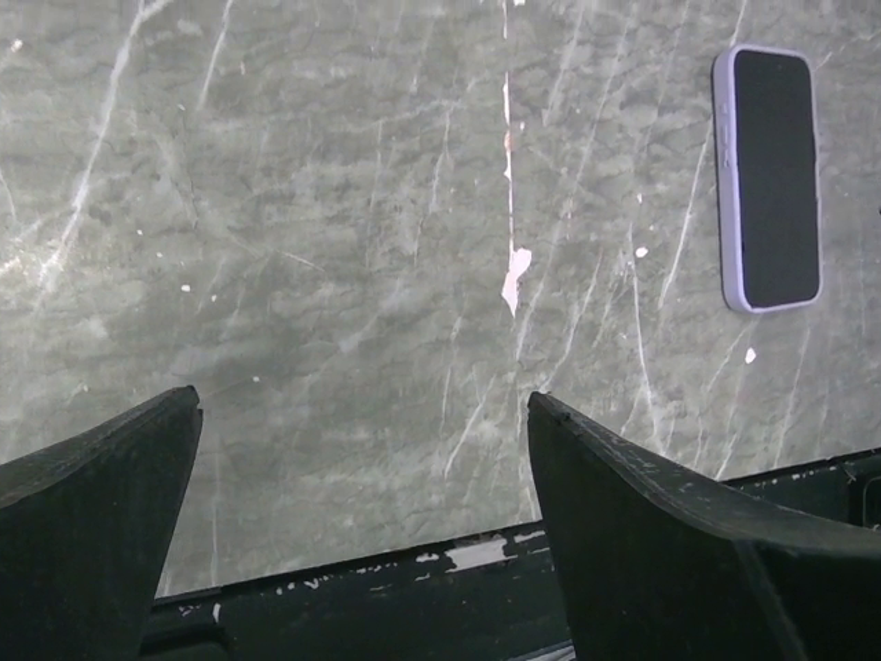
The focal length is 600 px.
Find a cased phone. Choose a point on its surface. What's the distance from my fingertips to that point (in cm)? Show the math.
Where the fingertips would meet: at (360, 404), depth ≈ 14.9 cm
Cased phone: at (761, 76), depth ≈ 33.9 cm
Forward = object depth - fingertip depth = 33.9 - 14.9 = 19.0 cm
Right of the fingertips ≈ 22.3 cm
Down from the fingertips ≈ -16.6 cm
Total distance = √(forward² + right² + down²) = √(19.0² + 22.3² + (-16.6)²) = 33.7 cm
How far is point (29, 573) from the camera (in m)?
0.08
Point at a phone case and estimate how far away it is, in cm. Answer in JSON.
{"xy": [724, 62], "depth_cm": 33.1}
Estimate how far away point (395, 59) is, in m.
0.26
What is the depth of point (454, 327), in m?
0.27
